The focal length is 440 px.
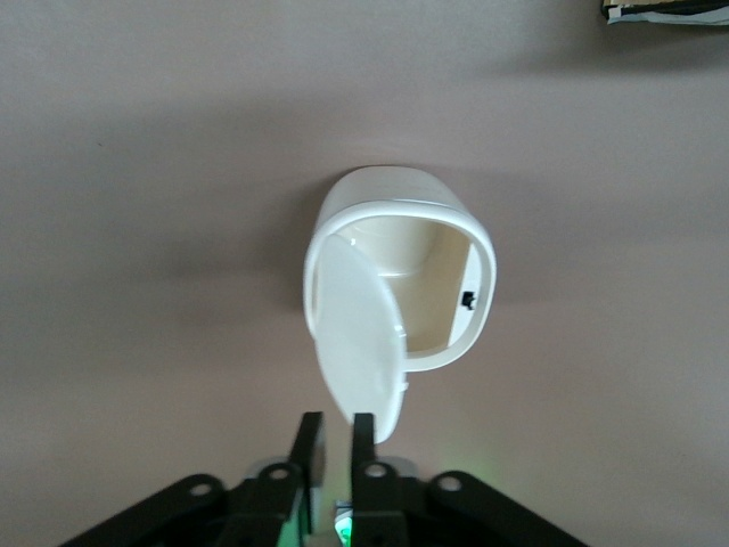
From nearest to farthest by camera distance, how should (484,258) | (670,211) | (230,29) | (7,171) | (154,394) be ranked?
(484,258)
(230,29)
(7,171)
(670,211)
(154,394)

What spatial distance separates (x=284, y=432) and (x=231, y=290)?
214mm

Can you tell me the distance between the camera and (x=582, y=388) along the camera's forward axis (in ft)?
1.754

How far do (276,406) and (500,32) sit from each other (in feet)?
1.499

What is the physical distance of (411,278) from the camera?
0.430 metres

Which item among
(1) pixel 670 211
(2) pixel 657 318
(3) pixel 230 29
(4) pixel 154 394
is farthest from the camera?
(4) pixel 154 394

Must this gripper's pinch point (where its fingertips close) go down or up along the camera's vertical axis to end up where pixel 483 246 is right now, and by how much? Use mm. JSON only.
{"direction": "up", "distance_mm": 72}

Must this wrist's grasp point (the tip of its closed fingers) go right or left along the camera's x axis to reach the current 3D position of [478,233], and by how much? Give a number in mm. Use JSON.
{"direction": "right", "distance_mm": 82}

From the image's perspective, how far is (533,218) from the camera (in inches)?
16.83

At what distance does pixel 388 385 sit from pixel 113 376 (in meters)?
0.417

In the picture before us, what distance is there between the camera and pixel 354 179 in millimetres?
363

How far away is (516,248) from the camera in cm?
44.3

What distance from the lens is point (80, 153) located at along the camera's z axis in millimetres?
386

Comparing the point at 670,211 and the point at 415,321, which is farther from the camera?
the point at 670,211

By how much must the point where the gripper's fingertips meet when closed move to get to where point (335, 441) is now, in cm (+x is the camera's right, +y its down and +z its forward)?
(-3.4, 16.3, 41.1)

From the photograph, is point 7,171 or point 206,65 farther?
point 7,171

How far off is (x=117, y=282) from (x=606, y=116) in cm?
49.4

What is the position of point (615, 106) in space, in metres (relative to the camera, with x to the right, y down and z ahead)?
(0.215, -0.147, 0.380)

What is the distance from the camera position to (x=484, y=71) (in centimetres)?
36.4

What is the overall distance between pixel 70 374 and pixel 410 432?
0.413 meters

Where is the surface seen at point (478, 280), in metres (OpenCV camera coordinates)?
(0.077, 0.005, 0.309)

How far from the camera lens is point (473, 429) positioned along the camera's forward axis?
0.563m

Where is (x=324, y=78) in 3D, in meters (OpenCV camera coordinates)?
(-0.038, -0.163, 0.363)

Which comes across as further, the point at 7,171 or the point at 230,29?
the point at 7,171

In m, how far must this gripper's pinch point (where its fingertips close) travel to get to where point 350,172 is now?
0.285

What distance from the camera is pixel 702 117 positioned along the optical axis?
1.268ft

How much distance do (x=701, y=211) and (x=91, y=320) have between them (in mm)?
638
